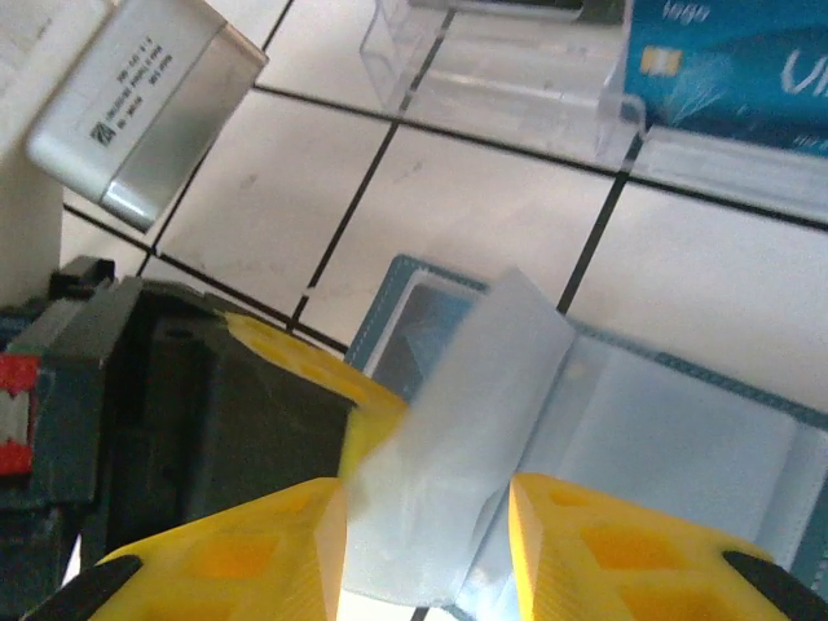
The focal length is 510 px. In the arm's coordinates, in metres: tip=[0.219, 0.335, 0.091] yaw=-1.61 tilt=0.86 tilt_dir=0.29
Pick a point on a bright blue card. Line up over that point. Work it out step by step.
Bright blue card: pixel (738, 65)
Going straight down, the gripper lands at: (513, 498)
Gap right in the picture ≈ 0.081 m
Gap up in the picture ≈ 0.118 m
Picture right, in the arm's axes = (cos(yaw), sin(yaw)) = (cos(-1.61), sin(-1.61)) = (-0.039, -0.999)
Picture up, in the arm's axes = (-sin(yaw), cos(yaw)) = (0.999, -0.039)
Move = gap right * picture right + gap up * picture up = 0.081 * (-0.039, -0.999) + 0.118 * (0.999, -0.039) = (0.115, -0.086) m
Target = tip + move = (0.219, 0.335) + (0.115, -0.086) = (0.334, 0.249) m
Length of the move = sqrt(0.115^2 + (-0.086)^2) = 0.144 m
Lined up to begin with (within 0.02 m)? 0.144 >= 0.02, so no
